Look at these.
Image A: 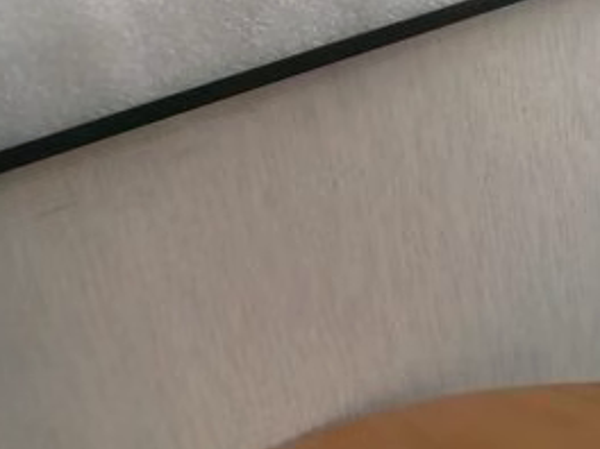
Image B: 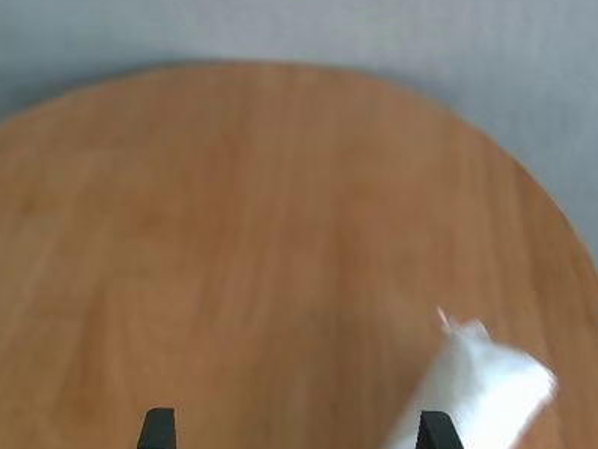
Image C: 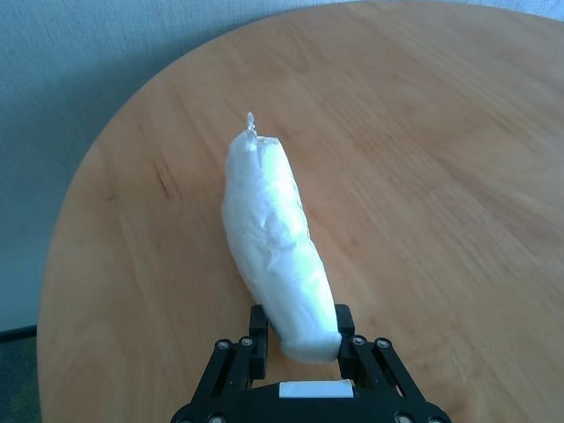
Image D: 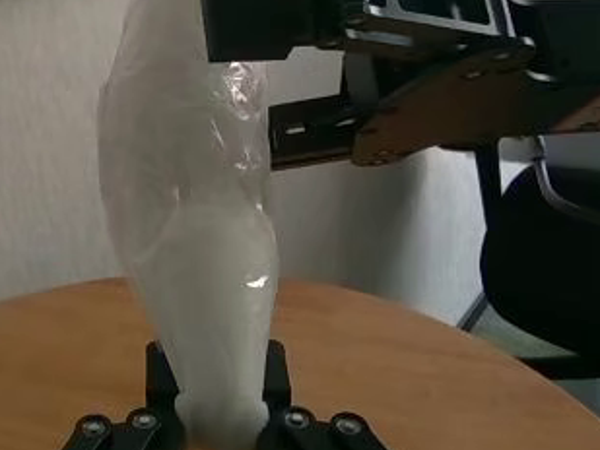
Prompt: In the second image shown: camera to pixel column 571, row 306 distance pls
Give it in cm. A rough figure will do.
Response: 33 centimeters

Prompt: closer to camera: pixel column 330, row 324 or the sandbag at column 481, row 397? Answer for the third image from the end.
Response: the sandbag at column 481, row 397

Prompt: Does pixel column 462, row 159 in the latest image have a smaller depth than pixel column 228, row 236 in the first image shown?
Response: no

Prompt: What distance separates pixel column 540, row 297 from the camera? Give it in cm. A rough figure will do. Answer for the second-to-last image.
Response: 21 centimeters

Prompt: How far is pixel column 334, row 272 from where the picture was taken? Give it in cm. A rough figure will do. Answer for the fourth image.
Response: 121 centimeters

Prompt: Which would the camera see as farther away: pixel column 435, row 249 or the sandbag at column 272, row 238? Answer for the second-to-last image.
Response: pixel column 435, row 249

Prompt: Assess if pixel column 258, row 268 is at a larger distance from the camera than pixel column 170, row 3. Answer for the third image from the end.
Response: no

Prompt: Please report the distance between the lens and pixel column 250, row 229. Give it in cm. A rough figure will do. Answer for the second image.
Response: 41 centimeters

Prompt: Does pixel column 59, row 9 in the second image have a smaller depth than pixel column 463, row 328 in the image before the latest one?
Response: no

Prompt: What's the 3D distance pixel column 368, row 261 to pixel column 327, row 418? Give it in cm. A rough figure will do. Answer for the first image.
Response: 11 centimeters

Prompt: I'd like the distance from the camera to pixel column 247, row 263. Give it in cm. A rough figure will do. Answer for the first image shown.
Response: 56 centimeters

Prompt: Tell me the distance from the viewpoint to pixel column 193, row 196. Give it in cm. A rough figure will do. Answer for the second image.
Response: 44 centimeters

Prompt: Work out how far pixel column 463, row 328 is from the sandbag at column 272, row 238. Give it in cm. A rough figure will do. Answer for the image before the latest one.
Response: 12 centimeters

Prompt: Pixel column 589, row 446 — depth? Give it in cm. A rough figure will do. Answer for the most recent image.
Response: 43 centimeters

